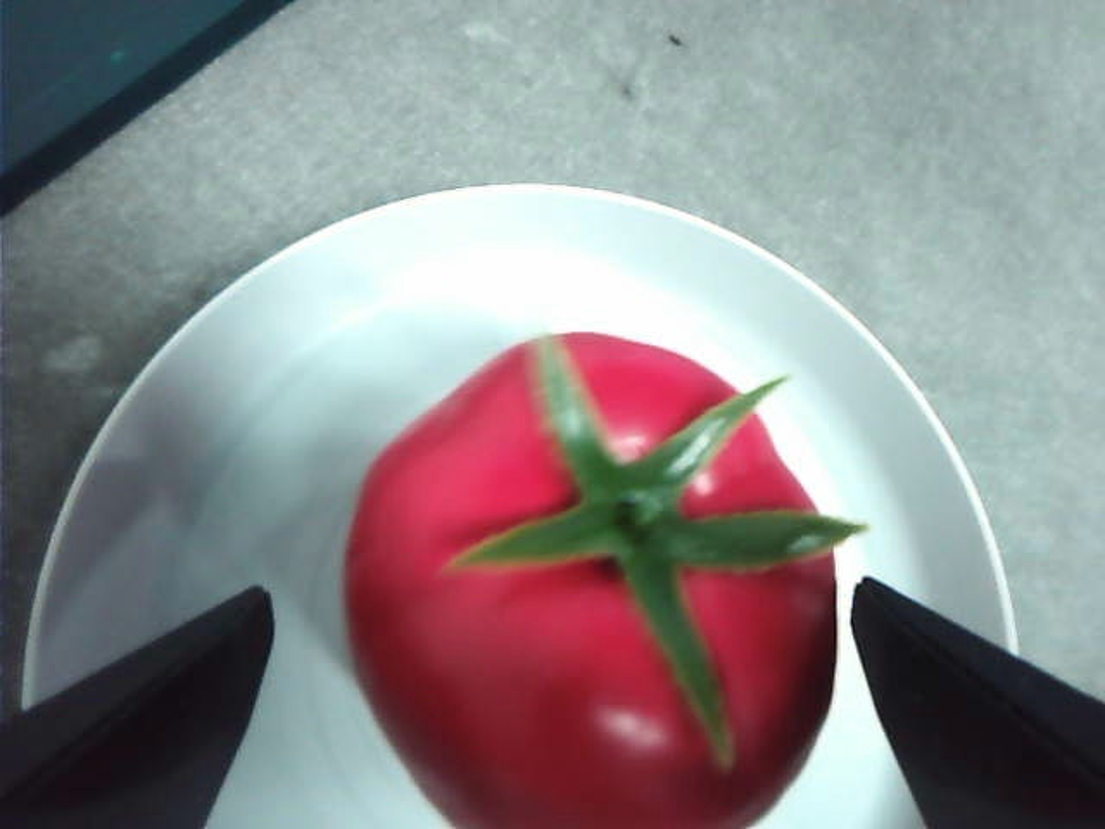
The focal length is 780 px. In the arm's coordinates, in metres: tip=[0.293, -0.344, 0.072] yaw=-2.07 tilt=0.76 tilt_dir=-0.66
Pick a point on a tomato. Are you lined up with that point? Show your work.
Tomato: at (589, 589)
Going straight down, the gripper lands at: (571, 603)
Offset right in the picture ~ -0.002 m
Offset up in the picture ~ -0.002 m
Picture right, in the arm's axes = (cos(yaw), sin(yaw)) = (cos(-2.07), sin(-2.07)) = (-0.479, -0.878)
Picture up, in the arm's axes = (-sin(yaw), cos(yaw)) = (0.878, -0.479)
Move = offset right * picture right + offset up * picture up = -0.002 * (-0.479, -0.878) + (-0.002) * (0.878, -0.479) = (-0.001, 0.003) m
Target = tip + move = (0.293, -0.344) + (-0.001, 0.003) = (0.292, -0.341) m
Length of the move = sqrt((-0.001)**2 + 0.003**2) = 0.003 m
Lined up (within 0.02 m)? 0.003 < 0.02, so yes
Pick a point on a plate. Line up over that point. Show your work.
Plate: at (259, 396)
Going straight down, the gripper lands at: (571, 603)
Offset right in the picture ~ -0.059 m
Offset up in the picture ~ 0.046 m
Picture right, in the arm's axes = (cos(yaw), sin(yaw)) = (cos(-2.07), sin(-2.07)) = (-0.479, -0.878)
Picture up, in the arm's axes = (-sin(yaw), cos(yaw)) = (0.878, -0.479)
Move = offset right * picture right + offset up * picture up = -0.059 * (-0.479, -0.878) + 0.046 * (0.878, -0.479) = (0.069, 0.030) m
Target = tip + move = (0.293, -0.344) + (0.069, 0.030) = (0.362, -0.314) m
Length of the move = sqrt(0.069**2 + 0.030**2) = 0.075 m
Lined up to begin with (within 0.02 m)? 0.075 >= 0.02, so no
